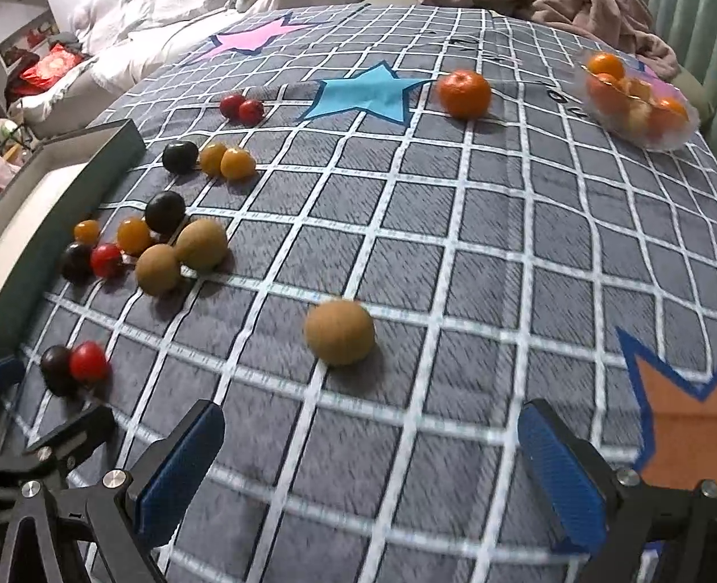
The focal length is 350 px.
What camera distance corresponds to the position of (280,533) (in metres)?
0.102

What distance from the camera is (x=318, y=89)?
252mm

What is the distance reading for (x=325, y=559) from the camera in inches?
3.78

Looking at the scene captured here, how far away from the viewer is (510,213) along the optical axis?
0.556 ft

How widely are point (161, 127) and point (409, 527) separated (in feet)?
1.177

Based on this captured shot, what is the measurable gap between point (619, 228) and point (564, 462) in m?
0.155

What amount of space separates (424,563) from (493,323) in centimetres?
9.8

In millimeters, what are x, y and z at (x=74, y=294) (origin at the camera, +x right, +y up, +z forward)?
(-186, 0, 173)

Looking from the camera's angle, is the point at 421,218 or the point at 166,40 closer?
the point at 421,218

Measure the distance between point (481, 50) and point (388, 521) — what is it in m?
0.414

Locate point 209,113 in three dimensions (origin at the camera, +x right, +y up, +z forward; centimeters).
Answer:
(-13.6, 16.2, 26.9)

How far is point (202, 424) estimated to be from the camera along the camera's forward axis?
0.301ft

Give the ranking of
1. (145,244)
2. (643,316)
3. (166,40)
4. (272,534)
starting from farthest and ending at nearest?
(166,40) → (145,244) → (643,316) → (272,534)

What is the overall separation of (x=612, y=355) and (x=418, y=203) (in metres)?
0.122

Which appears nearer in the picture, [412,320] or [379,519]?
[379,519]

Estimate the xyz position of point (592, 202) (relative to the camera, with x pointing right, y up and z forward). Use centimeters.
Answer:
(13.8, 5.4, 17.0)

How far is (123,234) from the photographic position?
0.174 m

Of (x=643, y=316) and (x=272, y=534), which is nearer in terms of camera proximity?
(x=272, y=534)

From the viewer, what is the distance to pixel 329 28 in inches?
15.21

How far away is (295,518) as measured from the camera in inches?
4.14

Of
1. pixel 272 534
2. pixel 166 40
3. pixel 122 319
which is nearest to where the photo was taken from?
pixel 272 534

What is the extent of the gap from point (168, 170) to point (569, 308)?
0.866 feet

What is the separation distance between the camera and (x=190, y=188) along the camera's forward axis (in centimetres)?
21.1
